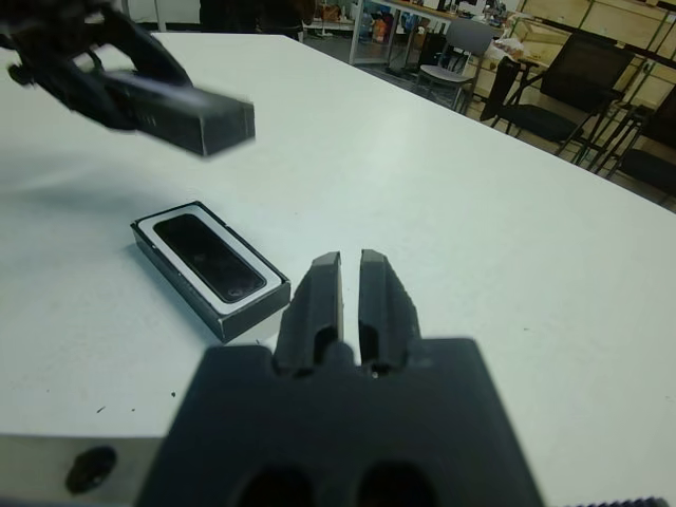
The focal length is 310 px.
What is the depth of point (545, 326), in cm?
23.9
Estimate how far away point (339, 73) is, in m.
0.663
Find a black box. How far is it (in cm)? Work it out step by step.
Pixel: (219, 274)
Opposite edges: (178, 291), (240, 236)
Apparent size = sqrt((240 - 178)**2 + (291 - 236)**2) = 83 px
True size ~ 5.2 cm
Distance = focal length * true size / apparent size = 310 * 5.2 / 83 = 19.4 cm
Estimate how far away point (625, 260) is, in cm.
32.9
